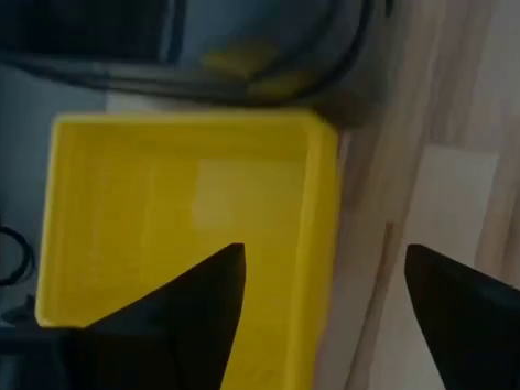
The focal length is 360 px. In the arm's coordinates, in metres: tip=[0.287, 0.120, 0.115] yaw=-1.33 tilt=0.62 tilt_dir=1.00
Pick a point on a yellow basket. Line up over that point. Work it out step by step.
Yellow basket: pixel (182, 209)
Spot straight below the gripper: (406, 248)
Error right in the picture ≈ -0.142 m
Error up in the picture ≈ 0.025 m
Picture right, in the arm's axes = (cos(yaw), sin(yaw)) = (cos(-1.33), sin(-1.33)) = (0.238, -0.971)
Picture up, in the arm's axes = (-sin(yaw), cos(yaw)) = (0.971, 0.238)
Move = error right · picture right + error up · picture up = -0.142 · (0.238, -0.971) + 0.025 · (0.971, 0.238) = (-0.010, 0.144) m
New position = tip + move = (0.287, 0.120) + (-0.010, 0.144) = (0.277, 0.264) m
Distance to move = √((-0.010)² + 0.144²) = 0.144 m
Lined up before moving (within 0.02 m)? 0.144 ≥ 0.02, so no
